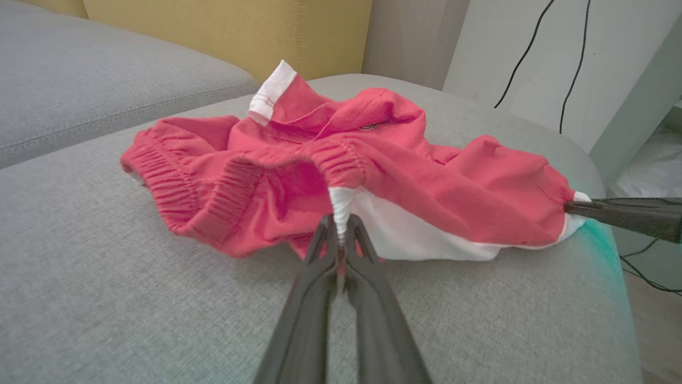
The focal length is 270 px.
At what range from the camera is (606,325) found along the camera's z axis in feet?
0.554

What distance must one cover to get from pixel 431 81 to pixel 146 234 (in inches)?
33.09

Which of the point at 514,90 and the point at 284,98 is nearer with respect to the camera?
the point at 284,98

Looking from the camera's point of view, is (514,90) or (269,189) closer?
(269,189)

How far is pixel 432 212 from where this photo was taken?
5.00 inches

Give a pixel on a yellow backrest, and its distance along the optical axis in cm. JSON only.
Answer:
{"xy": [235, 24], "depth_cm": 63.1}

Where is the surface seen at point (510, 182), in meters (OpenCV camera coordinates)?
(0.139, -0.008, 0.220)

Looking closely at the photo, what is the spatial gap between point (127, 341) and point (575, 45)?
1.080 meters

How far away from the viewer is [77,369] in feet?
0.327

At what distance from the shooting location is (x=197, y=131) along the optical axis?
0.162 meters

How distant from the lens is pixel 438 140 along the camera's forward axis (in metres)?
0.320

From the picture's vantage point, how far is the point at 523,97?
86.1 centimetres

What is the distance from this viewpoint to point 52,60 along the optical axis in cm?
44.4

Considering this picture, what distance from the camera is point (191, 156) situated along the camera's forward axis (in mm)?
133

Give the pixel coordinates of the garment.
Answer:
[341, 175]

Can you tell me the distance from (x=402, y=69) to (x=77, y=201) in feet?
2.580

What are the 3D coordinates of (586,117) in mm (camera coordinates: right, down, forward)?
(731, -221, 790)

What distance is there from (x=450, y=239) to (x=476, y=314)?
0.050 meters

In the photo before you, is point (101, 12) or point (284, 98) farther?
point (101, 12)
